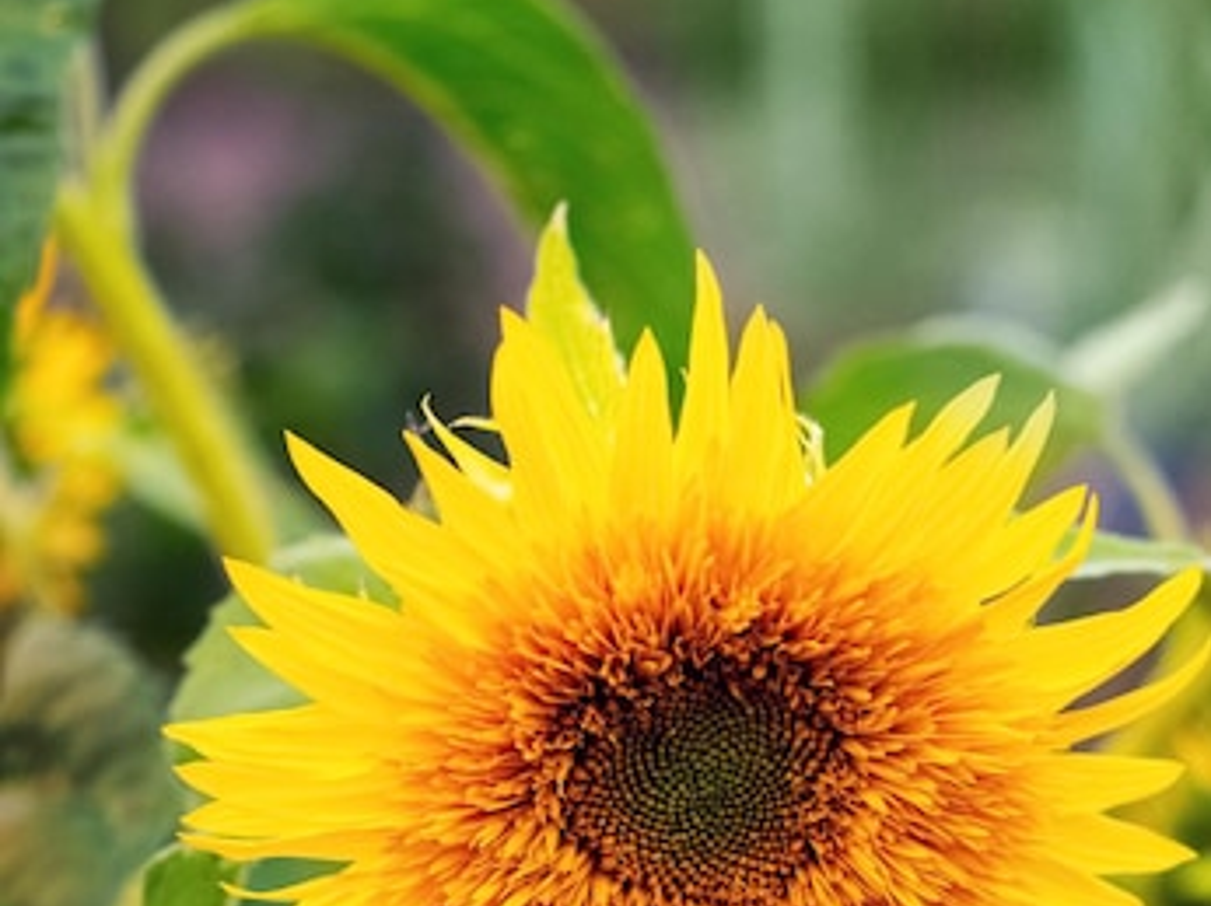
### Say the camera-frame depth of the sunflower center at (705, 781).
53.4 cm

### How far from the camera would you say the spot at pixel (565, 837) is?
53.5 cm

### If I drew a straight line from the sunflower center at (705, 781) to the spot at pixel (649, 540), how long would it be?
3.6 cm

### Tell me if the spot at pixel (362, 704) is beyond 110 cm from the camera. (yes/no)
No

